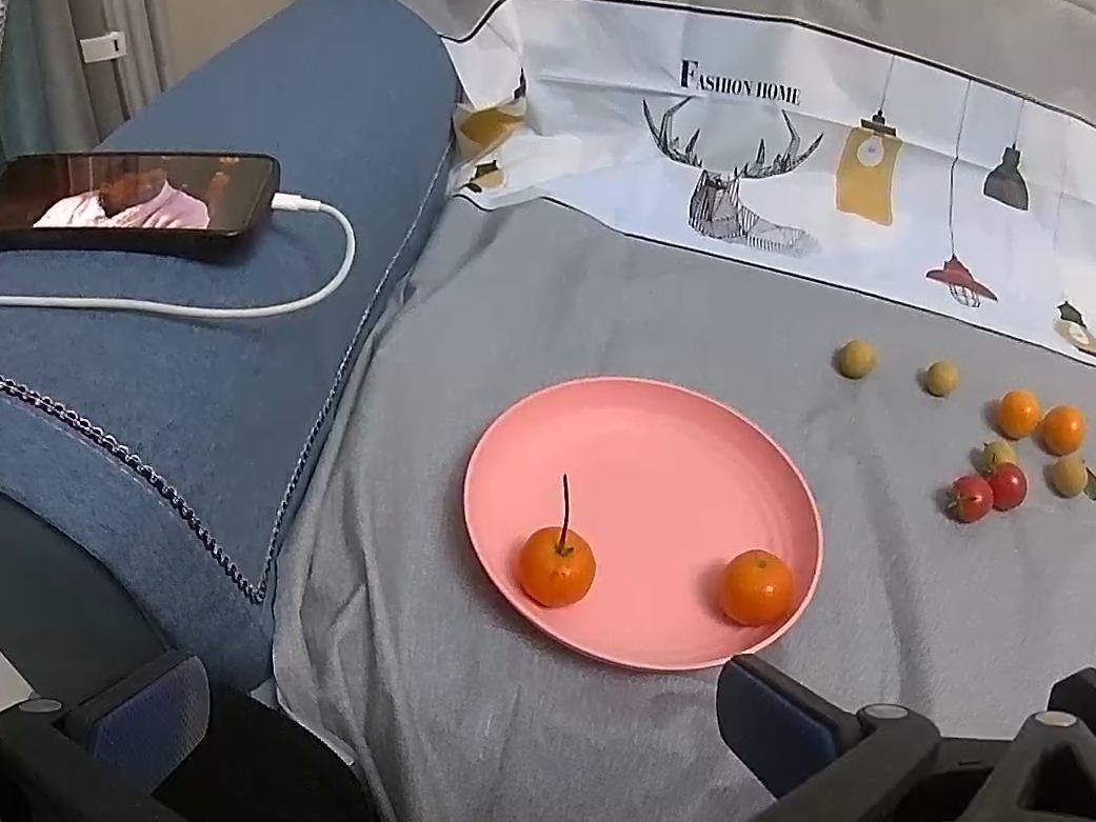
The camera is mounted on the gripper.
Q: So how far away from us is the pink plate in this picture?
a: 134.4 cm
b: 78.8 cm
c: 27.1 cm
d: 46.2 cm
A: d
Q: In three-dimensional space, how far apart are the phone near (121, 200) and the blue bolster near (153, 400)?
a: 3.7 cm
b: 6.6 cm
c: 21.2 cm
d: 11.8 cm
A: d
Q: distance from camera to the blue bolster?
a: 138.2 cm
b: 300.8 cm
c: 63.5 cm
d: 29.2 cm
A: d
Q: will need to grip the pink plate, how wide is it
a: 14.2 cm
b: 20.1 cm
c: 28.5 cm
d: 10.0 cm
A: b
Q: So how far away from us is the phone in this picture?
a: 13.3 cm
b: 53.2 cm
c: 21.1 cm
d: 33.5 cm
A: d
